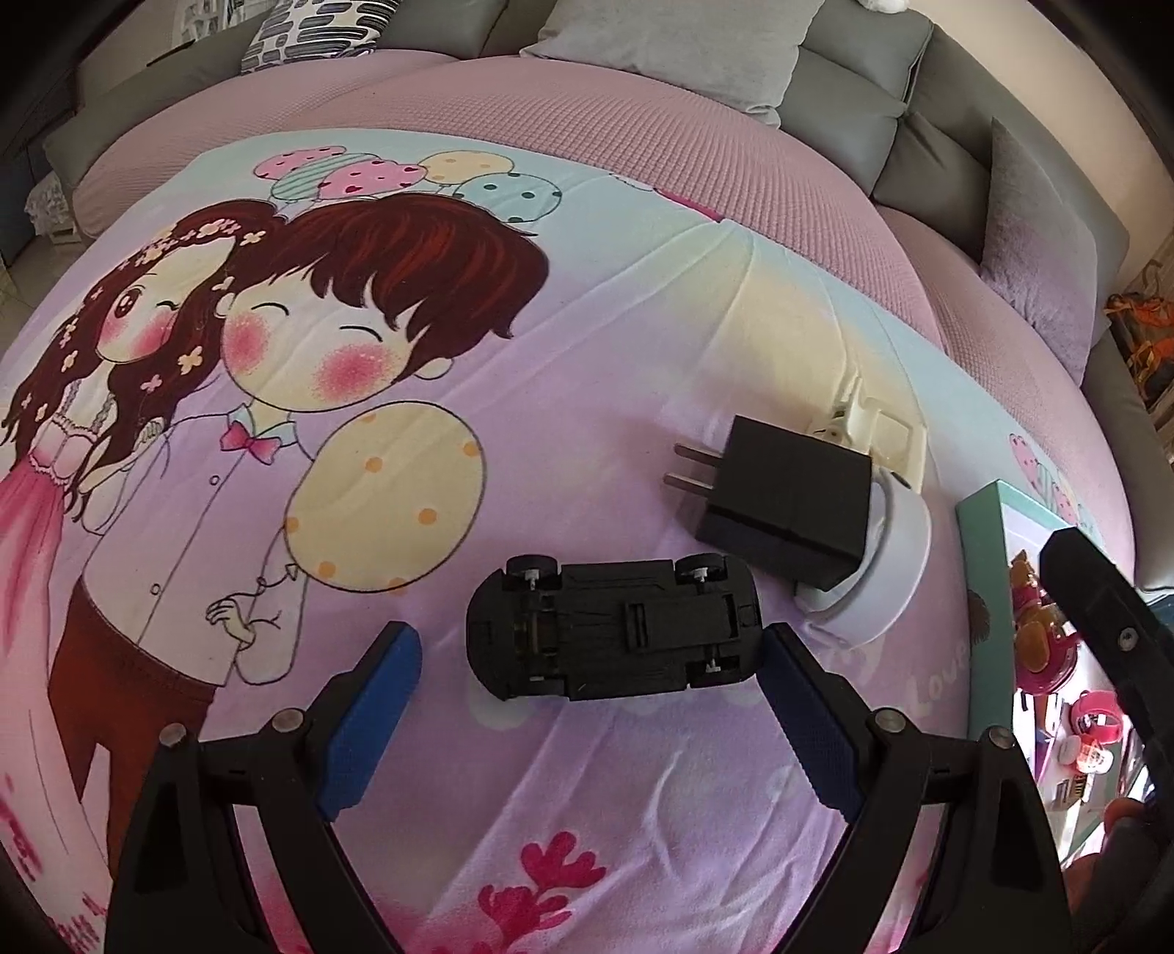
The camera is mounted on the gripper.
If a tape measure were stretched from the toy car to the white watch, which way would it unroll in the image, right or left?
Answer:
right
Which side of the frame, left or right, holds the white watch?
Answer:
right
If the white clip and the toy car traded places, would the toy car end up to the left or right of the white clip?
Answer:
right
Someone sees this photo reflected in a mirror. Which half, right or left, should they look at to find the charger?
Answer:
left
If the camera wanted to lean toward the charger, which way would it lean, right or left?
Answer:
right
